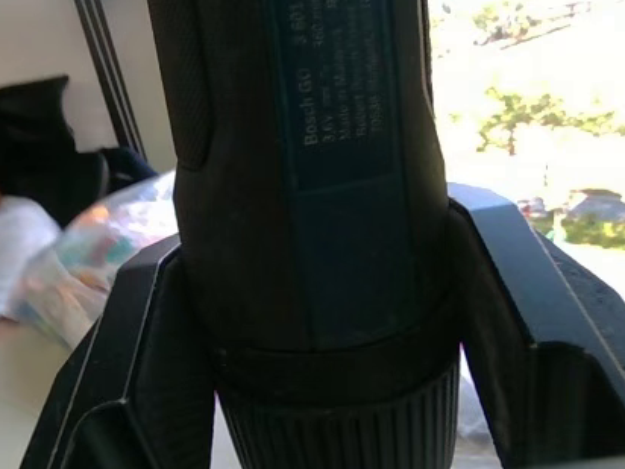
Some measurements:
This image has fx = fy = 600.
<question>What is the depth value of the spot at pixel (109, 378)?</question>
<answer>2.5 in</answer>
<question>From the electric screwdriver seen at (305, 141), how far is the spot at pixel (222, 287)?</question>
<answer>0.9 in</answer>
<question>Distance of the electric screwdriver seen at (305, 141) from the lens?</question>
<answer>2.6 in</answer>
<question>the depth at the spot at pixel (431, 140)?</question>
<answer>2.8 in</answer>
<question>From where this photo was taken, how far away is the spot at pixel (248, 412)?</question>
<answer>3.2 in</answer>
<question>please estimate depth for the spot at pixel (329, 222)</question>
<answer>2.7 in</answer>
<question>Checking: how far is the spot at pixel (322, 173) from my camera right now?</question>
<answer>2.6 in</answer>
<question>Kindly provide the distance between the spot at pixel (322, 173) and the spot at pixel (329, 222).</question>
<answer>0.2 in</answer>
